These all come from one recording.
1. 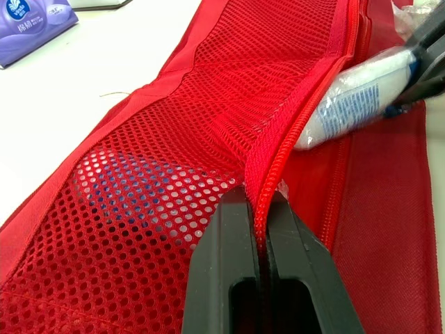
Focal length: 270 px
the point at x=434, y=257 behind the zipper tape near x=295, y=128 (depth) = 24 mm
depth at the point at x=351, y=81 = 143 mm
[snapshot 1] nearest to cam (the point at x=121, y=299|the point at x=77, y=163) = The point at x=121, y=299
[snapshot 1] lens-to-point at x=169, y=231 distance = 101 mm
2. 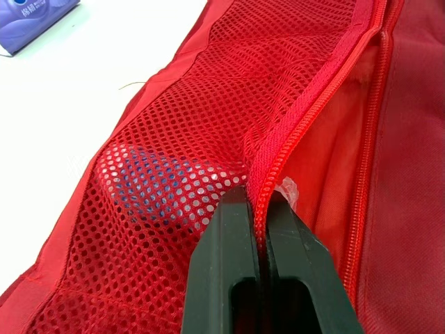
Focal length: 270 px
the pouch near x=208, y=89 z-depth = 139 mm
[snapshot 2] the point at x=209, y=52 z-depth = 168 mm
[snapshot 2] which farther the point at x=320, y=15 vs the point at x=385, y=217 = The point at x=320, y=15
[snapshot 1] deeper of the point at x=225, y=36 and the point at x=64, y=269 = The point at x=225, y=36
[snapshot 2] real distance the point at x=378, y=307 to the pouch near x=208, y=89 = 115 mm
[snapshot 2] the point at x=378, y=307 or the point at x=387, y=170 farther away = The point at x=387, y=170
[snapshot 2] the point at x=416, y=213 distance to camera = 107 mm
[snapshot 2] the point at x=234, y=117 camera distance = 126 mm
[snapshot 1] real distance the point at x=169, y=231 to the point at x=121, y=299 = 27 mm
